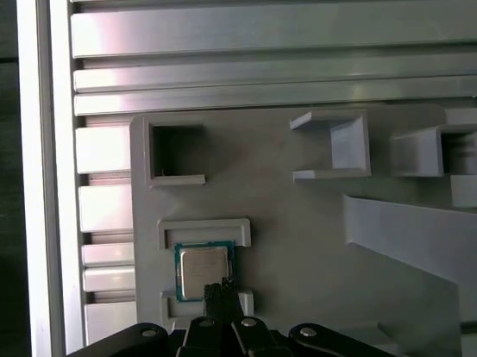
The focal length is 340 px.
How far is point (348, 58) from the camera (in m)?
0.24
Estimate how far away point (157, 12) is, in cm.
23.6
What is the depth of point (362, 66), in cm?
24.0
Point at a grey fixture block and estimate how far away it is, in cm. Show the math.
Location: (431, 152)
Endpoints: (433, 127), (433, 176)
Span in pixels = 176 − 127 = 49 px
True span ≈ 2.8 cm
Distance from the camera = focal length × true span / span in pixels = 340 × 2.8 / 49 = 19.4 cm
